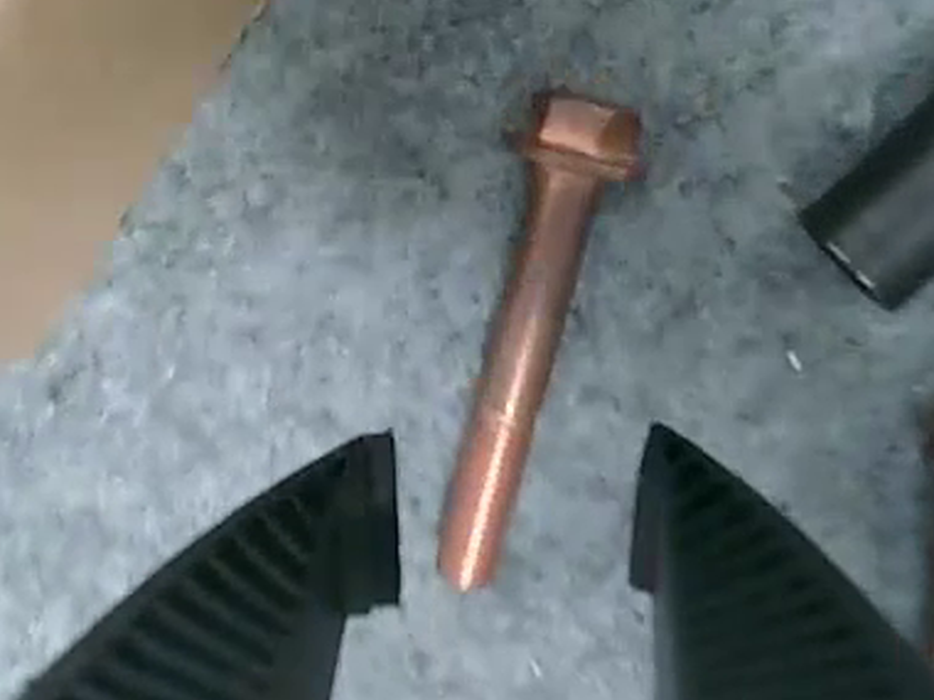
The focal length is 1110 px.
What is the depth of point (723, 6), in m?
0.16
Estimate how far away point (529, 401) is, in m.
0.16
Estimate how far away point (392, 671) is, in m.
0.18
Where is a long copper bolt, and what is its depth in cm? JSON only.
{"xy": [529, 337], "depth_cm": 15.7}
